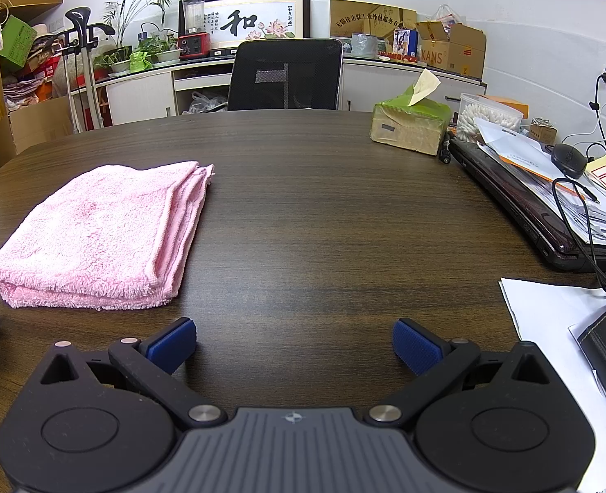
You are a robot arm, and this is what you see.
1. How far is the point at (371, 341) located from the point at (350, 172) in metres?
approximately 0.201 metres
2. How far is the point at (194, 66) located from the point at (109, 142) in metres?
approximately 1.081 metres
3. How far is the point at (303, 200) located from the point at (378, 319) in metres?
approximately 0.131 metres
4. I need to know: is the point at (350, 172) over 0.4 metres from the camera?
no
